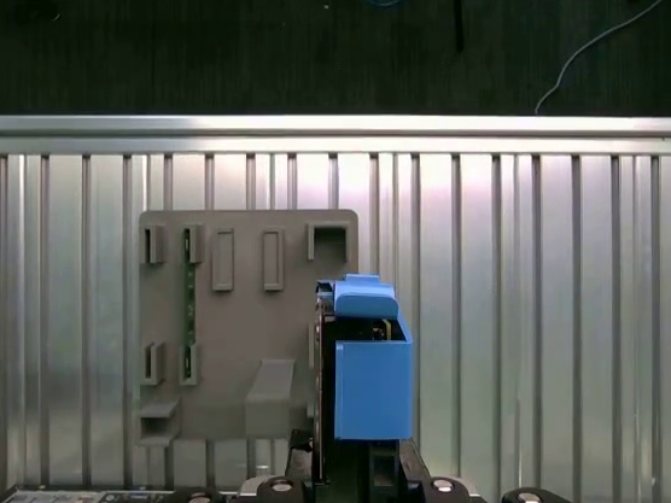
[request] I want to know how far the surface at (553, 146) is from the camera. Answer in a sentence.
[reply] From where the picture was taken, the surface at (553, 146) is about 18 inches away.
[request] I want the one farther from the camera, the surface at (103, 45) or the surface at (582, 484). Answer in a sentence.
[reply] Ranking the surface at (103, 45) and the surface at (582, 484) by depth, the farther comes out as the surface at (103, 45).
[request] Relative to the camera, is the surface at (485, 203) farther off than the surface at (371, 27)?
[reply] no
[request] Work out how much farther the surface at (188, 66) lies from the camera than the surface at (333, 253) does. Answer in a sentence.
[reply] The range offset of the surface at (188, 66) beyond the surface at (333, 253) is 32 inches.
